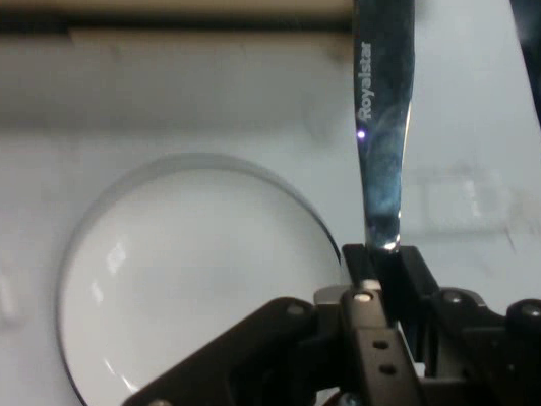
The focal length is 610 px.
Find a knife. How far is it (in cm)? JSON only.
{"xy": [380, 118], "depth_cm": 16.5}
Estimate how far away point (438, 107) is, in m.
0.423
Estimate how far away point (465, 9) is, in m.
0.435
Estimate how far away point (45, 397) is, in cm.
38.9
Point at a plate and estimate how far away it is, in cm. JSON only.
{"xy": [196, 282], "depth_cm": 40.1}
